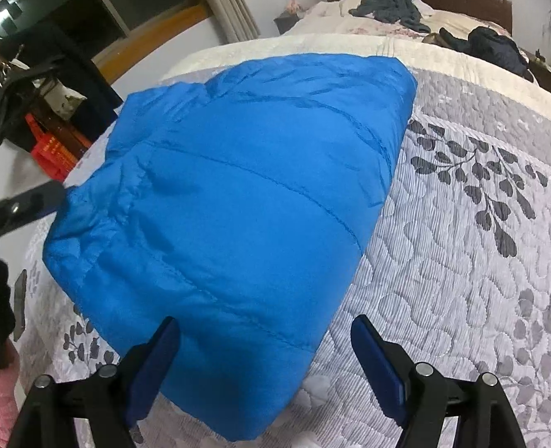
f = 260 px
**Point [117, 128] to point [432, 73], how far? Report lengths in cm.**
43.1 centimeters

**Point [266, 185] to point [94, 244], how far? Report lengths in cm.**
12.1 centimeters

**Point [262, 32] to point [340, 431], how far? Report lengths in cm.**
258.7 centimeters

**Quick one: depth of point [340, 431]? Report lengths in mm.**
125 millimeters

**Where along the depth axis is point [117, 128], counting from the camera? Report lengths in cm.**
19.0 centimeters

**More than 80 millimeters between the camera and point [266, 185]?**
yes

